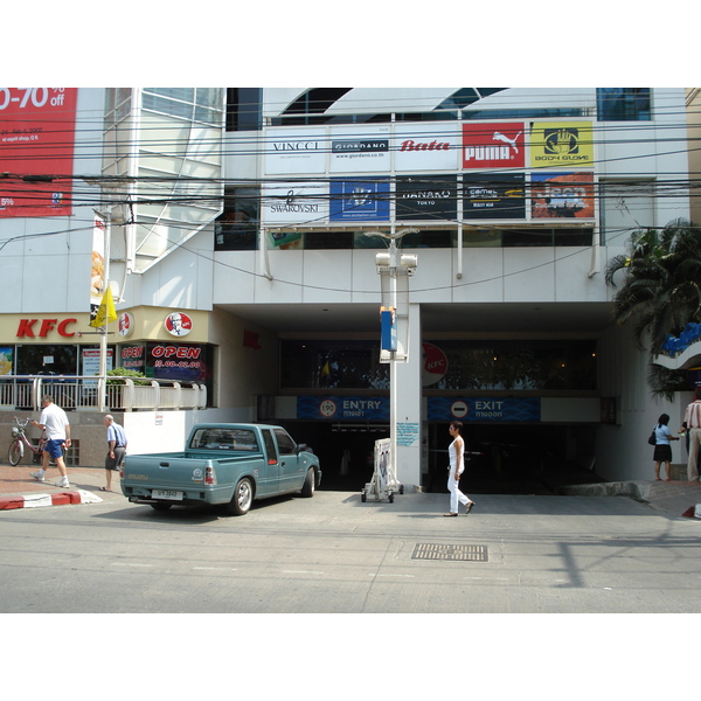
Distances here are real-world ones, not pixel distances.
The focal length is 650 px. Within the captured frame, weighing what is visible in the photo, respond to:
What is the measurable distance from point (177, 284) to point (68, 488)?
27.5 feet

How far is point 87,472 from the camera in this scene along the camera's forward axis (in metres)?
15.4

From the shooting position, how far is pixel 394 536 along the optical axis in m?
10.0

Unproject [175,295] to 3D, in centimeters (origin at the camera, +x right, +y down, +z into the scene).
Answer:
(-541, -172, 2011)

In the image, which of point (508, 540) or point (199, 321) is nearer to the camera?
point (508, 540)

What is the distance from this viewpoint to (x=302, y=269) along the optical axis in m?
20.2

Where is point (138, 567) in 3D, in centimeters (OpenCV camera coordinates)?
(-246, 251, 752)

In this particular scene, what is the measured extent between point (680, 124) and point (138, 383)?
56.5 feet

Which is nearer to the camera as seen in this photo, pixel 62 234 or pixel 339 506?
pixel 339 506

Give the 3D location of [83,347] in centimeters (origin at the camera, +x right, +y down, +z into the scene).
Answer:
(-943, -10, 2291)

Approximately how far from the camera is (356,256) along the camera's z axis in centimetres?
2008

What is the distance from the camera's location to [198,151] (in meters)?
20.1

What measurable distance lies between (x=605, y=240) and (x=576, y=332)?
8314 mm

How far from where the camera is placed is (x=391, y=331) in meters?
15.0

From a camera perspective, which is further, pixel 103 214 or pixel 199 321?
pixel 199 321

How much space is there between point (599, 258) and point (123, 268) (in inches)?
559

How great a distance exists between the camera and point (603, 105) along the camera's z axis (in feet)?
64.3

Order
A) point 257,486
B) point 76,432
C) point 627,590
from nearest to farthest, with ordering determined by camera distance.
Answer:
point 627,590
point 257,486
point 76,432

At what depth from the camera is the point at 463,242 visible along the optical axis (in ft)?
65.0

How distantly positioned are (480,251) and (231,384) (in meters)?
9.61

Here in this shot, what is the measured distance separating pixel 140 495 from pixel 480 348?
1996cm

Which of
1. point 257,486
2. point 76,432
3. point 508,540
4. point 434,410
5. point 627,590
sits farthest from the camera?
point 434,410

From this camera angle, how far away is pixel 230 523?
10.7 metres
